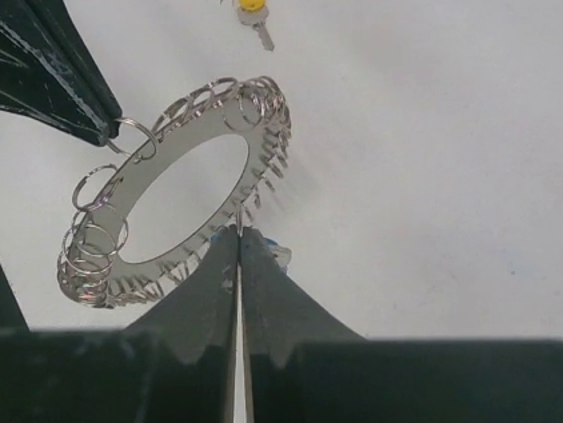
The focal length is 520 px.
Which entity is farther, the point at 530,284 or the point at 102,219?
the point at 530,284

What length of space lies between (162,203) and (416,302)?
196 mm

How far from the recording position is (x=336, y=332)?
8.1cm

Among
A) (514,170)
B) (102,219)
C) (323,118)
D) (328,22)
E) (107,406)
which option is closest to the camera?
(107,406)

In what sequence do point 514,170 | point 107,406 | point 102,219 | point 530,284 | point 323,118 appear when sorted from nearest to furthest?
point 107,406 → point 102,219 → point 530,284 → point 514,170 → point 323,118

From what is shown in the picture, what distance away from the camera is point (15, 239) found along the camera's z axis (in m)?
0.397

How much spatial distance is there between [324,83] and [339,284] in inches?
6.26

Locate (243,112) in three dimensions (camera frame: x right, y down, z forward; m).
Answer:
(-0.017, -0.044, 0.231)

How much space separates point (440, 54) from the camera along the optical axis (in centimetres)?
40.8

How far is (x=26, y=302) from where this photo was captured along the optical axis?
380 mm

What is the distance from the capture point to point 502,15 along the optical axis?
0.413 m

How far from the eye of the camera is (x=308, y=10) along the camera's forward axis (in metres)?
0.435

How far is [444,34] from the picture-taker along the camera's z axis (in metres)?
0.413

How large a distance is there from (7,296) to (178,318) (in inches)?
14.10

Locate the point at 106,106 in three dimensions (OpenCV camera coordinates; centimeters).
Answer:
(-6.2, -3.7, 17.8)

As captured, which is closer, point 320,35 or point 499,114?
point 499,114

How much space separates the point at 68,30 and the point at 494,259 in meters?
0.300

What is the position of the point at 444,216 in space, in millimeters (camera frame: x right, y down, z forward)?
(112, 3, 368)

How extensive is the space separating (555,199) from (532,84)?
90 millimetres

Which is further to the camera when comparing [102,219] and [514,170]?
[514,170]

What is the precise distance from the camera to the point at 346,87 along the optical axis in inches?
16.06

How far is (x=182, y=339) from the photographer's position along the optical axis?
0.075 metres
